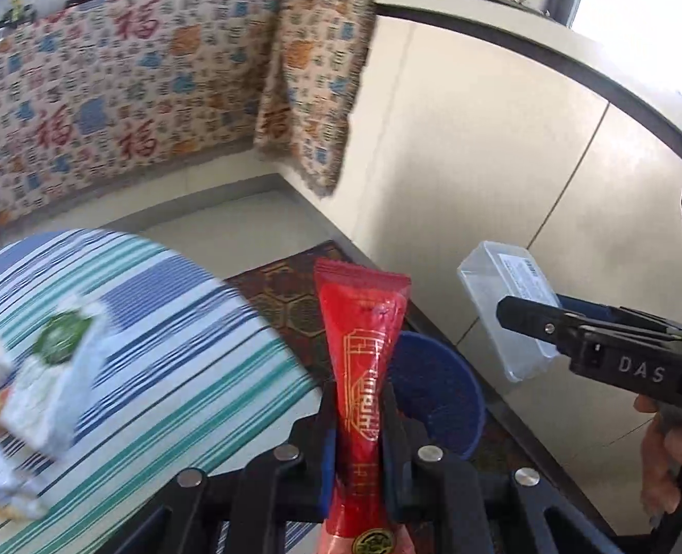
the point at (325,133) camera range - 0.77 m
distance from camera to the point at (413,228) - 0.71 m
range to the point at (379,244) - 0.83 m
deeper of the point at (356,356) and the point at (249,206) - the point at (249,206)
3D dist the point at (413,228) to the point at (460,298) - 0.19 m
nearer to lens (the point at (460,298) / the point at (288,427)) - the point at (288,427)
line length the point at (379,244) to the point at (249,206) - 0.55 m
